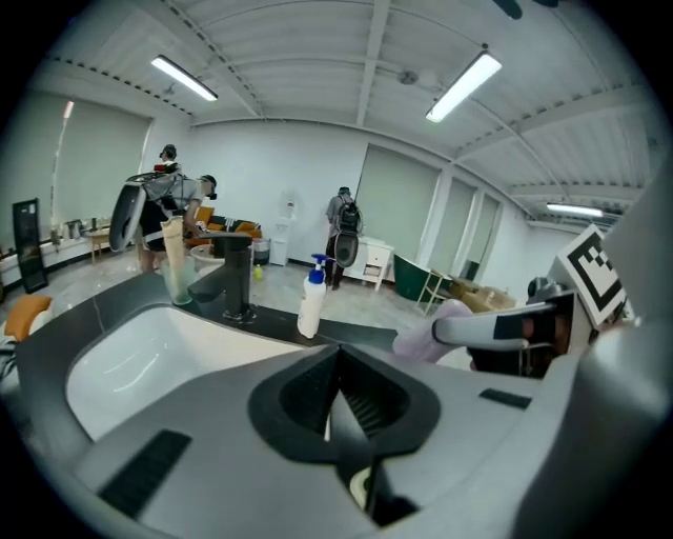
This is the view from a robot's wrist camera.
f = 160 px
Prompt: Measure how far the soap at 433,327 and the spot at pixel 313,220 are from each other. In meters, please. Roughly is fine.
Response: I get 2.72m.

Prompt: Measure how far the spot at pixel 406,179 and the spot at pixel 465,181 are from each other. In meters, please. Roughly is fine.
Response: I get 1.29m.

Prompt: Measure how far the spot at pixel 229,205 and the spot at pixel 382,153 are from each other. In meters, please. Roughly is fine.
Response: I get 2.96m.

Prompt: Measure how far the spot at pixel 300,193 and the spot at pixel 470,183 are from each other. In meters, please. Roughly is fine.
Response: I get 3.35m.

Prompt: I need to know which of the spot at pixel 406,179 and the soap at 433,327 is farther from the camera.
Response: That's the spot at pixel 406,179.

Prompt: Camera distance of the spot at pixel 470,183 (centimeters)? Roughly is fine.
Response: 243cm, roughly.

